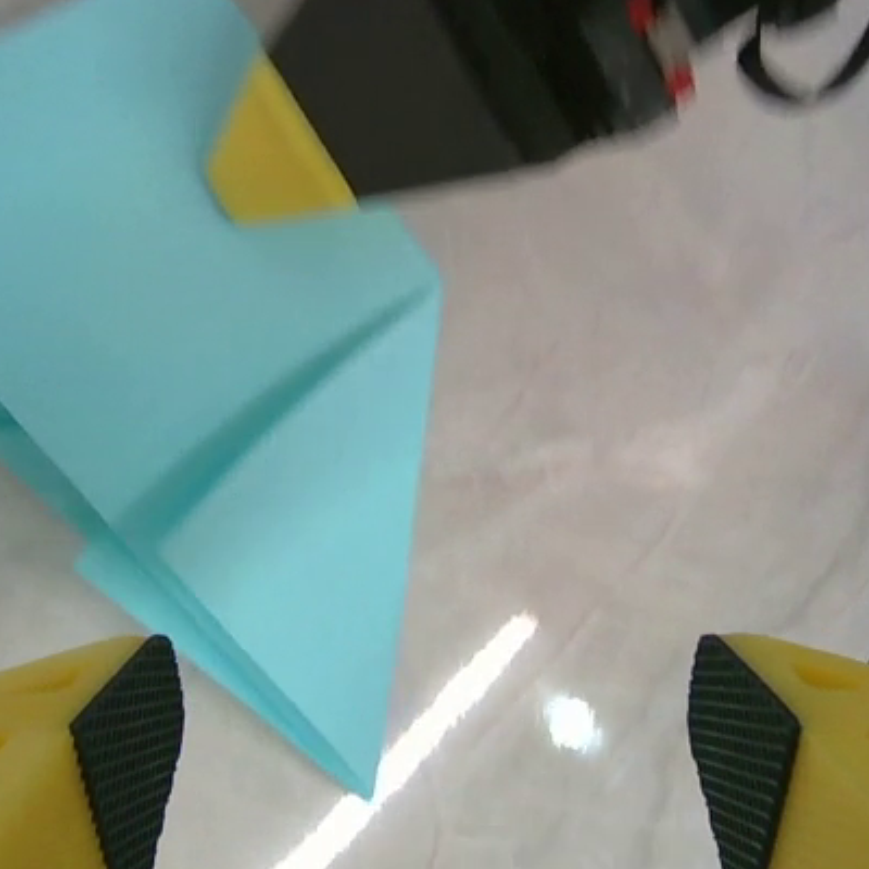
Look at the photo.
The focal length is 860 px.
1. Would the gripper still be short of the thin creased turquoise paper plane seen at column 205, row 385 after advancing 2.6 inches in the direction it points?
yep
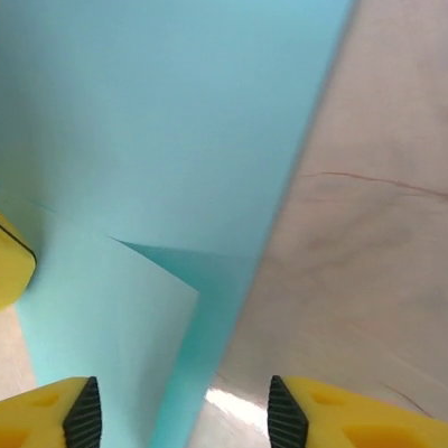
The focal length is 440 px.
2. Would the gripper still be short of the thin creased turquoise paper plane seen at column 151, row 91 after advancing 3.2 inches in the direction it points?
nope
